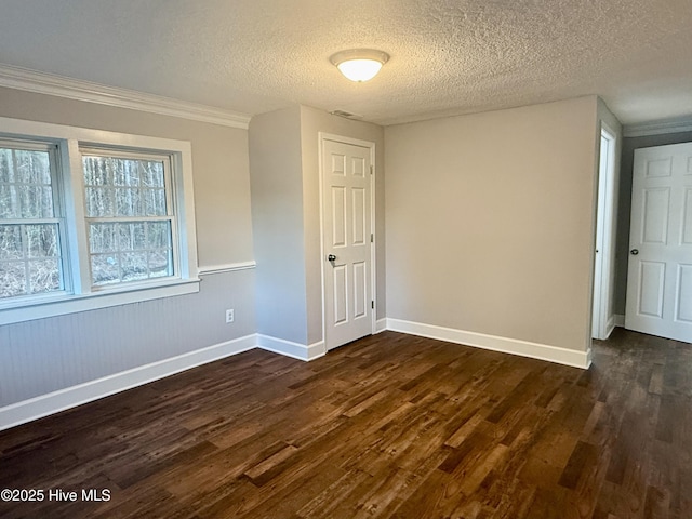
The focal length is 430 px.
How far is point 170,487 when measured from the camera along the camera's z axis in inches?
86.4

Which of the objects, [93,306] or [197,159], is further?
[197,159]

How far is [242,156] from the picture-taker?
13.5 feet

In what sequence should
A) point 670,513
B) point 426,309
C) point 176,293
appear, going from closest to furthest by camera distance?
1. point 670,513
2. point 176,293
3. point 426,309

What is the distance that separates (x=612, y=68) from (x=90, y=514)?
386cm

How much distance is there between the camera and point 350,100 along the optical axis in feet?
11.6

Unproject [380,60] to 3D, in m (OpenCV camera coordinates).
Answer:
(0.20, -1.15, 2.47)

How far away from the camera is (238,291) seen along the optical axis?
13.7 ft

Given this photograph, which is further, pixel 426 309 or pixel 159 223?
pixel 426 309

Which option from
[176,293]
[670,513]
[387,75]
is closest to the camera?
[670,513]

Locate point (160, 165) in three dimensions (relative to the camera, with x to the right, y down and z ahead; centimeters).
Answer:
(-158, -80, 367)

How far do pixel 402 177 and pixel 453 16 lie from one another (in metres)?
2.64

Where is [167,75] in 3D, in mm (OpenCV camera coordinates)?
(-1179, -1215, 2830)

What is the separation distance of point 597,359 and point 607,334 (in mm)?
851

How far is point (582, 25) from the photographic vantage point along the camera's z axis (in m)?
2.11

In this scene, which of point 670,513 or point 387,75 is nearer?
point 670,513

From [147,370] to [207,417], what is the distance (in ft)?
3.07

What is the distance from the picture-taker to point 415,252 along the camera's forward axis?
15.2ft

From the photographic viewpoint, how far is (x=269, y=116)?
394cm

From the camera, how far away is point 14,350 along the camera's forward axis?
9.28ft

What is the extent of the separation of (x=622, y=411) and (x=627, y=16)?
7.89 ft

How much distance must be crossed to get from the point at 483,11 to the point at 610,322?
13.2 ft

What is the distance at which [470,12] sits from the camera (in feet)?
6.46
